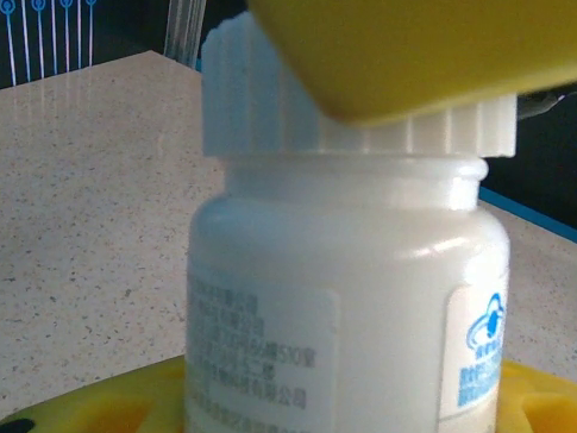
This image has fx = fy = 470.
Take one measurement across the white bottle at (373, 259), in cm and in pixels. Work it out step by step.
Actual size: about 4.3 cm
Opposite edges: (189, 250), (507, 267)
Size in the image = sqrt((507 - 189)^2 + (267 - 250)^2) = 318 px
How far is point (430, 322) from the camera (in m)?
0.054
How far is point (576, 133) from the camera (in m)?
0.612
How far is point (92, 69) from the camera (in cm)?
59.5
